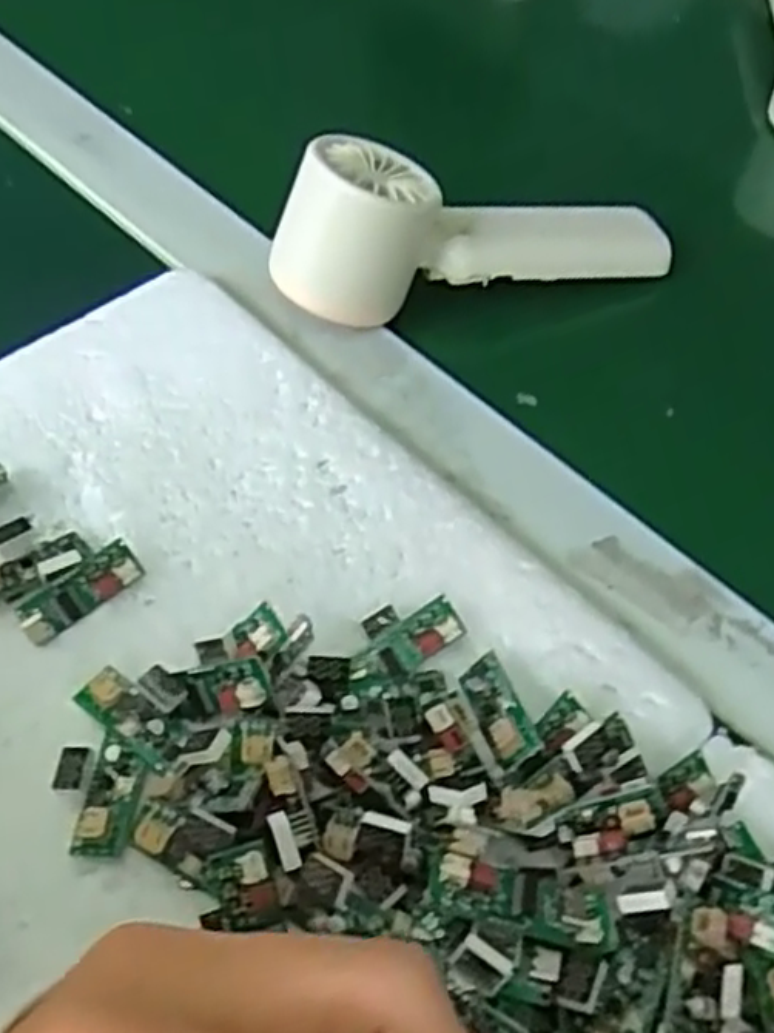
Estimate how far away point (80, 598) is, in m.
0.307
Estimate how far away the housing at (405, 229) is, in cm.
40.8
